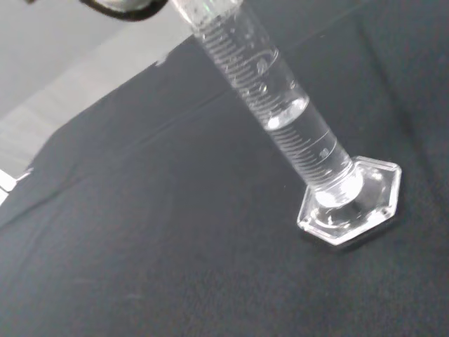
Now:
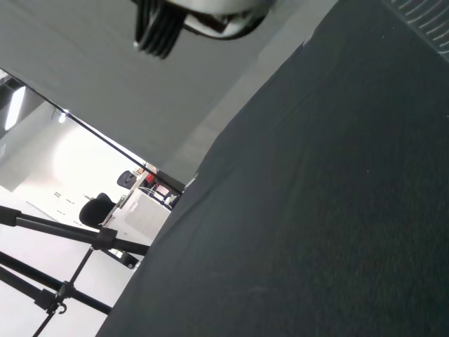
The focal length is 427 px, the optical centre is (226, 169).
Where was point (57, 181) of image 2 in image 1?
out of view
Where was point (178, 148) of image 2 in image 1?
out of view
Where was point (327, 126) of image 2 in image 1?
[190, 161]
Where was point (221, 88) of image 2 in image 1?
[52, 72]
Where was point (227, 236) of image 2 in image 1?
[89, 246]
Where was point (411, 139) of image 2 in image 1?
[260, 192]
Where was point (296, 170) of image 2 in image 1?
[162, 194]
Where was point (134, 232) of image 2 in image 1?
out of view
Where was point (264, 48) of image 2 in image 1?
[104, 42]
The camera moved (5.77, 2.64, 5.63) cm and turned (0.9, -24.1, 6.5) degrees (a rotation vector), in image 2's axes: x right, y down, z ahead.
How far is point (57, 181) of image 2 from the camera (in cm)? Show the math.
Same point in image 1: out of view, so can't triangulate
Estimated depth ≈ 727.7 cm
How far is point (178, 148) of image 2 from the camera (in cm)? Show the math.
Same point in image 1: out of view, so can't triangulate
Estimated depth ≈ 230.3 cm
